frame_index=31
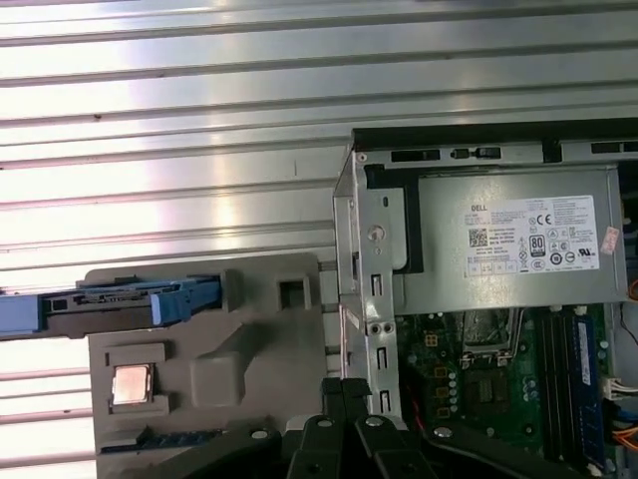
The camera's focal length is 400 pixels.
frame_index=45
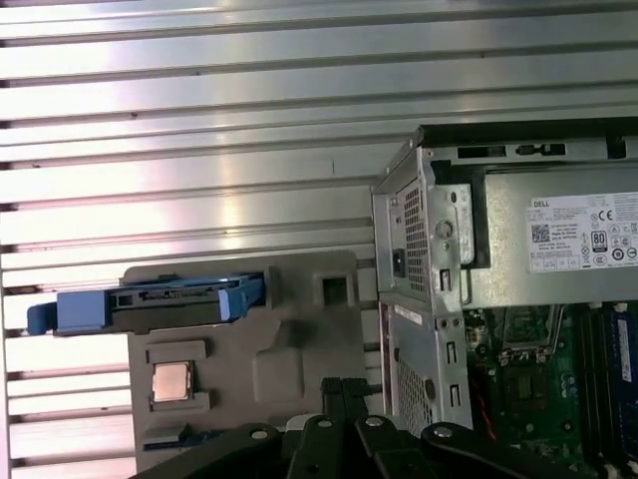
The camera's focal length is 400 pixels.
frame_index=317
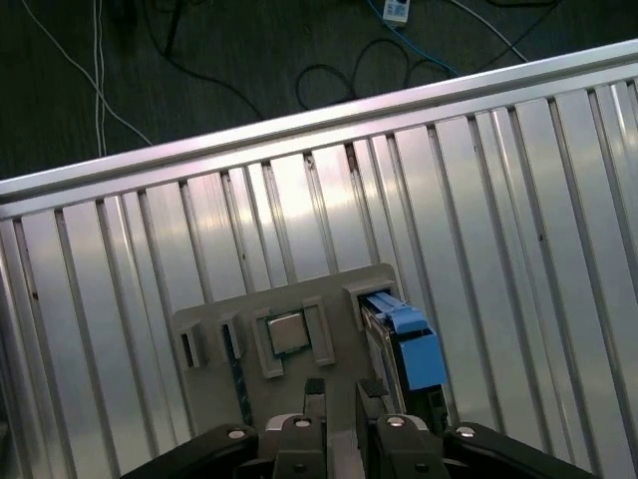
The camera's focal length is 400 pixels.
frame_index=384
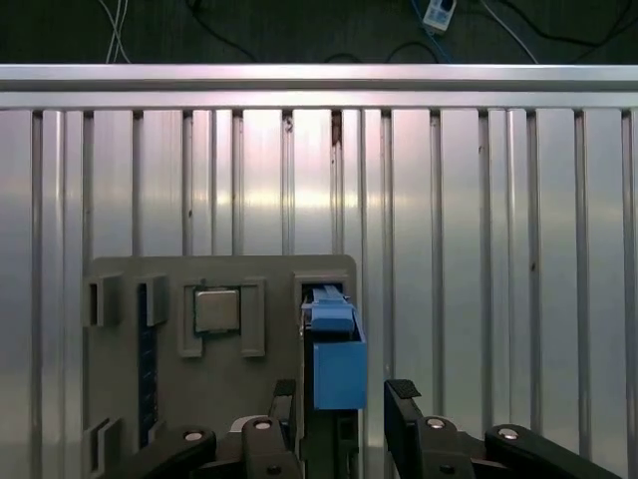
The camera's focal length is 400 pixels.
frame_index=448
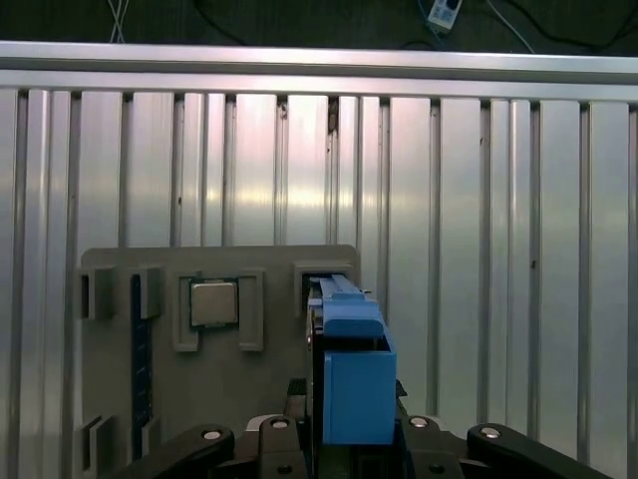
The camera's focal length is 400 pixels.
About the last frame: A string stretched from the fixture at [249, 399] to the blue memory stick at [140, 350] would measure 86 mm.
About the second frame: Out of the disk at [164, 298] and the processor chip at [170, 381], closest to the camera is the disk.
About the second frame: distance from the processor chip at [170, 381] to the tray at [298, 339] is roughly 120 mm
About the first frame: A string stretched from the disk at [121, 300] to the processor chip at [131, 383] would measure 172 mm.
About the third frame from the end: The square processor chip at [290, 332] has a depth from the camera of 351 mm.
